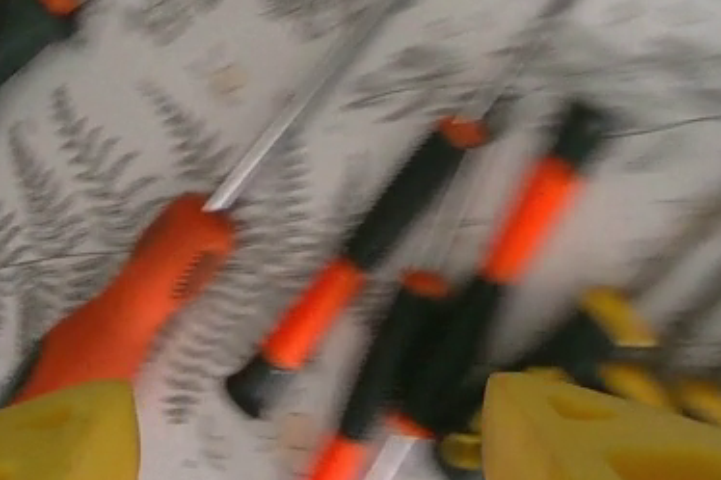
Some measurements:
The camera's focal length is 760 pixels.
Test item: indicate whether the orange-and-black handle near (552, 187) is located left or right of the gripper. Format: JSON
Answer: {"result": "right"}
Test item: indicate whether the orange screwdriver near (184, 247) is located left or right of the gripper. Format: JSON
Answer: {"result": "left"}
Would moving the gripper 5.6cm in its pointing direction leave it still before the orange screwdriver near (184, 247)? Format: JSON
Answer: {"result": true}
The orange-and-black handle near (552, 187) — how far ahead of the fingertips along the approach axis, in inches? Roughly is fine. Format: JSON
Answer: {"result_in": 3}
